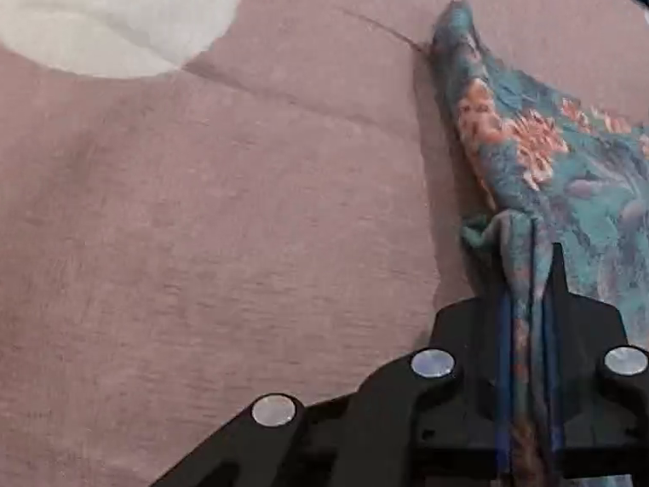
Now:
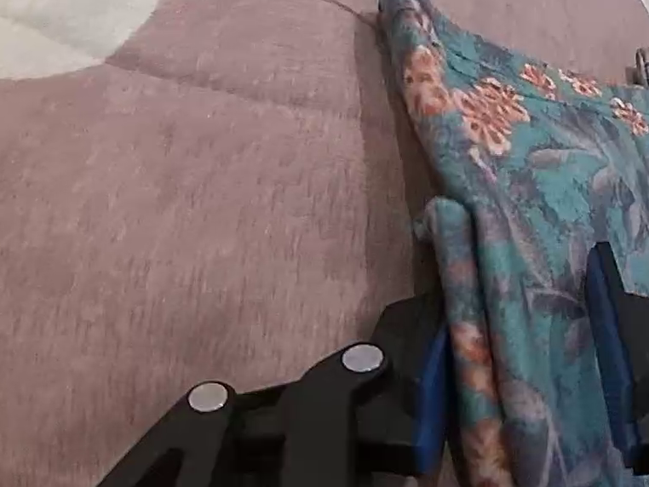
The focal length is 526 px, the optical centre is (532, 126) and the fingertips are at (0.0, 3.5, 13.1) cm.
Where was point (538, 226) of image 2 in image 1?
[571, 249]
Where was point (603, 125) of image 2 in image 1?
[632, 160]
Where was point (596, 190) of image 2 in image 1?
[626, 219]
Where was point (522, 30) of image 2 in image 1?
[557, 67]
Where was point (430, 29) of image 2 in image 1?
[482, 63]
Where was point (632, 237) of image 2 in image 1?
out of view
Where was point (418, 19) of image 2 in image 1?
[473, 53]
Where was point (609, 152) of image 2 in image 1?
[637, 186]
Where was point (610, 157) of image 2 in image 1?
[638, 190]
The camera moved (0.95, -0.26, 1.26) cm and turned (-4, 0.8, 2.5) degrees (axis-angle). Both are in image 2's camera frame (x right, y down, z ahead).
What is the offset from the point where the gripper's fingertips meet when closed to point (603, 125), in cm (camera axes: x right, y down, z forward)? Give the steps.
Same point in image 1: (632, 160)
Lens distortion: small
Without the rotation = (632, 160) rotated by (4, -0.8, -2.5) degrees = (625, 119)
Parallax in x = 625 − 603 = 22 px
Pixels from centre = 625 − 532 = 93 px
Depth = (focal length × move right − pixels from centre × move ahead) ÷ parallax = (526 × 0.95 − 93 × 1.26) ÷ 22 = (499.7 − 117.18) ÷ 22 = 382.52 ÷ 22 = 17.4 cm
Right of the camera = (x − centre x) × depth ÷ focal length = (603 − 532) × 17.4 ÷ 526 = 2.3 cm
Down from the camera = (y − centre y) × depth ÷ focal length = (125 − 126) × 17.4 ÷ 526 = 0.0 cm
Offset = (right, down, depth) − fingertips = (2.3, 0.0, 17.4) − (0.0, 3.5, 13.1) = (2.3, -3.5, 4.3) cm
Is that point where the fingertips would close? no
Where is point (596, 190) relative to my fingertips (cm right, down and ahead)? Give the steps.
Same point in image 1: (626, 219)
Lens distortion: small
Without the rotation = (626, 219) rotated by (4, -0.8, -2.5) degrees = (621, 177)
Parallax in x = 621 − 596 = 25 px
Pixels from centre = 621 − 532 = 89 px
Depth = (focal length × move right − pixels from centre × move ahead) ÷ parallax = (526 × 0.95 − 89 × 1.26) ÷ 25 = (499.7 − 112.14) ÷ 25 = 387.56 ÷ 25 = 15.5 cm
Right of the camera = (x − centre x) × depth ÷ focal length = (596 − 532) × 15.5 ÷ 526 = 1.9 cm
Down from the camera = (y − centre y) × depth ÷ focal length = (190 − 126) × 15.5 ÷ 526 = 1.9 cm
Offset = (right, down, depth) − fingertips = (1.9, 1.9, 15.5) − (0.0, 3.5, 13.1) = (1.9, -1.6, 2.4) cm
Is that point where the fingertips would close? no
